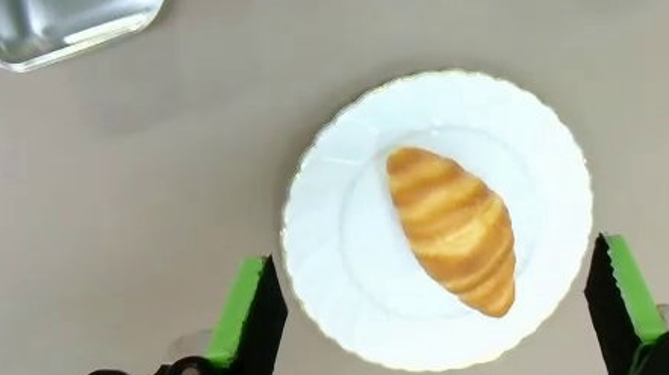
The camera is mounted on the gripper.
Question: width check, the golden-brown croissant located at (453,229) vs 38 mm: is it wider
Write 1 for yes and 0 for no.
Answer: 1

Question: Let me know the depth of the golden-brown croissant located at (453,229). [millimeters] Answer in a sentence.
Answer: From where the picture was taken, the golden-brown croissant located at (453,229) is about 338 mm away.

